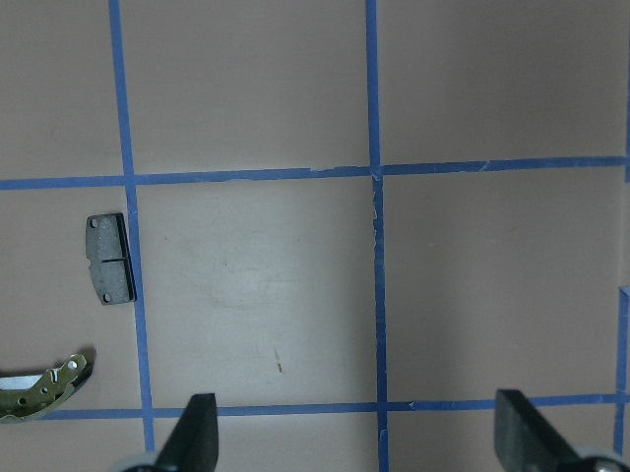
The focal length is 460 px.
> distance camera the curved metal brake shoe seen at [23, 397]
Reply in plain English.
I'd say 17.7 inches.
